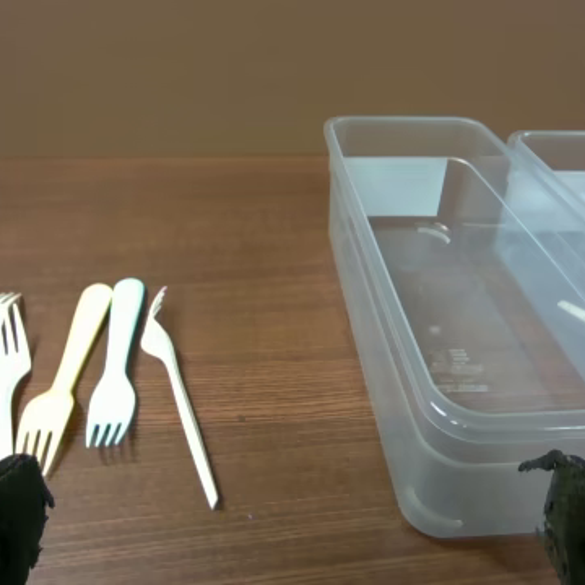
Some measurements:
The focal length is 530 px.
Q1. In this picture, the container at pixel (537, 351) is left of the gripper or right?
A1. Right.

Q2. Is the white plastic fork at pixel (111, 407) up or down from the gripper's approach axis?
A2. Down.

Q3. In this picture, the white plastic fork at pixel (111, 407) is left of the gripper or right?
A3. Left.

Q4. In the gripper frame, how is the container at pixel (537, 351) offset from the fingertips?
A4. Right 16.2 cm, then down 12.1 cm, then forward 23.4 cm.

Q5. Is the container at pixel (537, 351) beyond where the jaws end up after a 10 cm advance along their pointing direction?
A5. Yes.

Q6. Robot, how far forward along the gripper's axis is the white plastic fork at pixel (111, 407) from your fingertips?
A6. Roughly 16.9 cm.

